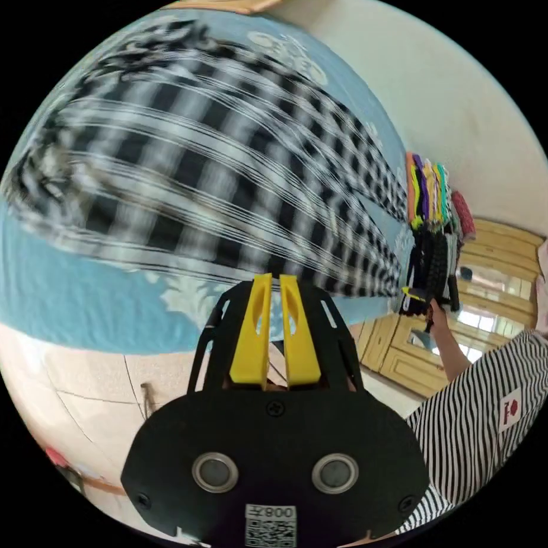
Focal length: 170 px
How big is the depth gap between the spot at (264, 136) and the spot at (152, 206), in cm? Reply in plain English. In this image, the spot at (264, 136) is behind the spot at (152, 206) by roughly 3.0 cm.
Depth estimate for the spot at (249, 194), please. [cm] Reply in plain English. The spot at (249, 194) lies at roughly 14.1 cm from the camera.
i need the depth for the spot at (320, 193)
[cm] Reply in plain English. From the viewpoint of this photo, the spot at (320, 193) is 19.8 cm away.
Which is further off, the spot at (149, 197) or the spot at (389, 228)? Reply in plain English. When the spot at (149, 197) and the spot at (389, 228) are compared by camera distance, the farther is the spot at (389, 228).
